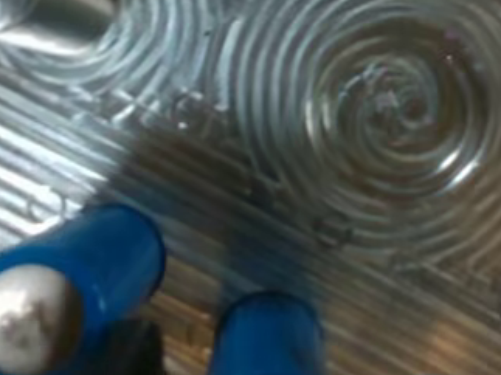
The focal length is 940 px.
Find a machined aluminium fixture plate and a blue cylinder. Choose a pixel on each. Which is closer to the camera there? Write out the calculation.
Machined aluminium fixture plate: pixel (373, 101), depth ≈ 16.1 cm
Blue cylinder: pixel (38, 307), depth ≈ 11.4 cm
Compare the depths: 11.4 < 16.1
Closer: blue cylinder
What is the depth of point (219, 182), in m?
0.161
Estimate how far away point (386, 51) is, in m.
0.161
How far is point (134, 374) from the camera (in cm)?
10.4
